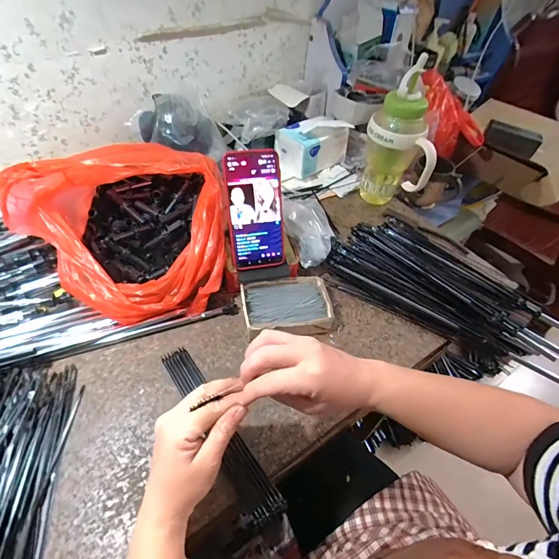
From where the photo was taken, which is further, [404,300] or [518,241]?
[518,241]

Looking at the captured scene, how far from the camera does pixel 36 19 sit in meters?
0.51

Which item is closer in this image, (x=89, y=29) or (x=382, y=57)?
(x=89, y=29)

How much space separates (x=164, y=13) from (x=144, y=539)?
75.0 cm

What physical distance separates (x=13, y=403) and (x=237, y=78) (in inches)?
28.69

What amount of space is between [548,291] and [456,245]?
93.3 centimetres

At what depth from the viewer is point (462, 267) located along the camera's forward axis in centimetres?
60.4

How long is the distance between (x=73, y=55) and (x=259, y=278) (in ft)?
1.59

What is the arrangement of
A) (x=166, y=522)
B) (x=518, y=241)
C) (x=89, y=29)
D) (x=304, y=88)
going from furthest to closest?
(x=518, y=241)
(x=304, y=88)
(x=89, y=29)
(x=166, y=522)

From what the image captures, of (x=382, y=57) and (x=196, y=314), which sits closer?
(x=196, y=314)

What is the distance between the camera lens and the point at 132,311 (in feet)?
1.50

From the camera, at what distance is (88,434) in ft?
1.31

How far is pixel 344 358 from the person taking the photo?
301 millimetres

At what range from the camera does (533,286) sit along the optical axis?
134.0 cm

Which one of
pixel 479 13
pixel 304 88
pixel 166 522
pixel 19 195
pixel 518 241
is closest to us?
pixel 166 522

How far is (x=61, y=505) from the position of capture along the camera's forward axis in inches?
13.90

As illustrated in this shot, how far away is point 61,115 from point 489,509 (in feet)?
3.52

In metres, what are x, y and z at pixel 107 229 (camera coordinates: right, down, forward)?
(-0.272, -0.078, 0.534)

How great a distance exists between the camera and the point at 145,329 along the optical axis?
1.605 feet

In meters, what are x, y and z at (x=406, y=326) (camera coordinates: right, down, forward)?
(0.201, 0.075, 0.535)

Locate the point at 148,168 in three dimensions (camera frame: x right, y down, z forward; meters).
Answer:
(-0.190, -0.160, 0.487)

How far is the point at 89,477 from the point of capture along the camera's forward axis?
1.216ft

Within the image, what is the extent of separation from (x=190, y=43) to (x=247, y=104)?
16.9 centimetres
